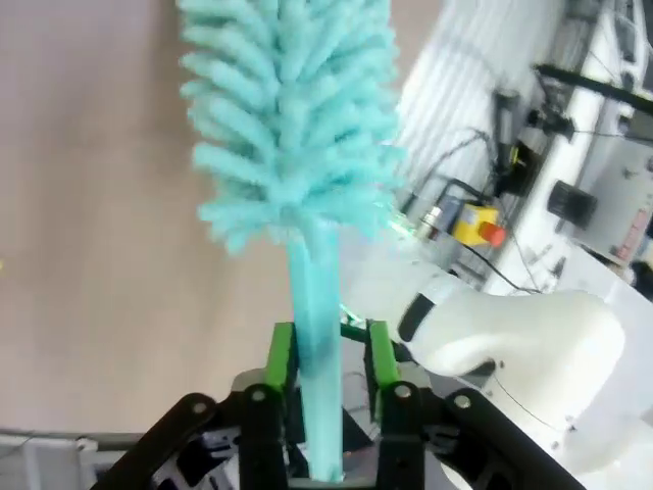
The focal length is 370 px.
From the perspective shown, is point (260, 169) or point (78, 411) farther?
point (78, 411)

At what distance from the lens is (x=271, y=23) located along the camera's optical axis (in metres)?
0.09

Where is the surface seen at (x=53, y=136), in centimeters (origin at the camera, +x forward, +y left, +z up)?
(16.7, 16.9, 7.7)

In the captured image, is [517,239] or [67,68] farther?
[517,239]

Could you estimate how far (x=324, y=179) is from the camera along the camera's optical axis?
0.10 m

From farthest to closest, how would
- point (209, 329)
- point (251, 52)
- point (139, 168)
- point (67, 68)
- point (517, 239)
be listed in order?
point (517, 239) > point (209, 329) > point (139, 168) > point (67, 68) > point (251, 52)

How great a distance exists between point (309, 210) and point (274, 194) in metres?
0.01

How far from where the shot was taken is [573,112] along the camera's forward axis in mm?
598

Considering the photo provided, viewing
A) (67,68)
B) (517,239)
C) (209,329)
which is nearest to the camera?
(67,68)

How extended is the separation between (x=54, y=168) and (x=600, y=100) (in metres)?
1.02

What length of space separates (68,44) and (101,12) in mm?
27

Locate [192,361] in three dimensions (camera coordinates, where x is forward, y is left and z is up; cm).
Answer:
(30.9, 12.8, -8.9)

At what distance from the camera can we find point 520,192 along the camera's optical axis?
2.117 feet

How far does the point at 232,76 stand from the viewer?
0.286 ft

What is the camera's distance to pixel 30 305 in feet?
0.65

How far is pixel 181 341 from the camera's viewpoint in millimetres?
293

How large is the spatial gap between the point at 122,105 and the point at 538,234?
30.16 inches

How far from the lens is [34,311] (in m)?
0.20

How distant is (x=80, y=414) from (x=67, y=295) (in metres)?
0.12

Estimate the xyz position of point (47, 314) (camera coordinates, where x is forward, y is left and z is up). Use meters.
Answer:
(0.209, 0.207, -0.037)

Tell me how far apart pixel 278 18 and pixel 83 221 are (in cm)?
19.5

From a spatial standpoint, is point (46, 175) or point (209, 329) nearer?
point (46, 175)

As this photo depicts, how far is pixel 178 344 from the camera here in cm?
29.2
